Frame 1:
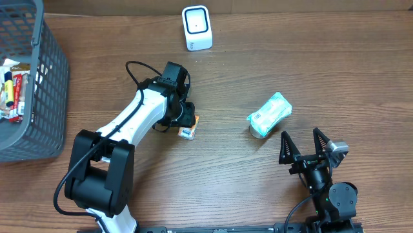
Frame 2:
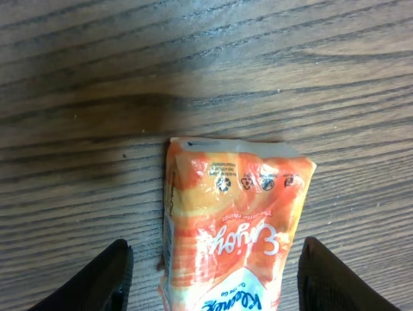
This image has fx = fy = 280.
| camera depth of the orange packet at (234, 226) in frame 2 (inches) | 3.8 |
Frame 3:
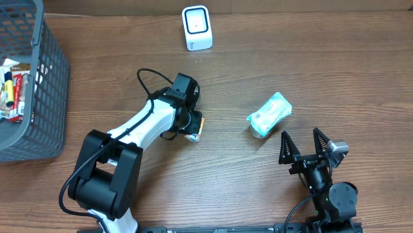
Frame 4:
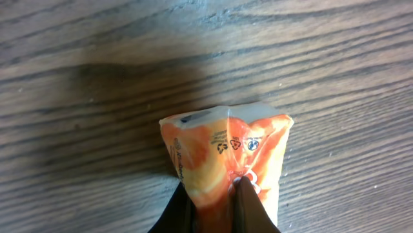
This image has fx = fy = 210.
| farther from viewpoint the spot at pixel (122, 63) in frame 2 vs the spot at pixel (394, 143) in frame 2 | spot at pixel (394, 143) in frame 2 |
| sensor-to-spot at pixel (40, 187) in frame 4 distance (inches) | 3.7 |
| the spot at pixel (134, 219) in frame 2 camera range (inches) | 4.9 |
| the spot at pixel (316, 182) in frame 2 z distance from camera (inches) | 5.3 |
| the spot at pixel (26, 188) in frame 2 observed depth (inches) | 4.4 |
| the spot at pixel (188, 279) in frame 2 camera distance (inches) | 4.0 |
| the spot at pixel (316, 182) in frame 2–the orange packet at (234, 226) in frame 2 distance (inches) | 2.3 |
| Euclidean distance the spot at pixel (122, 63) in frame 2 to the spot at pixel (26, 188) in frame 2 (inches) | 2.5 |
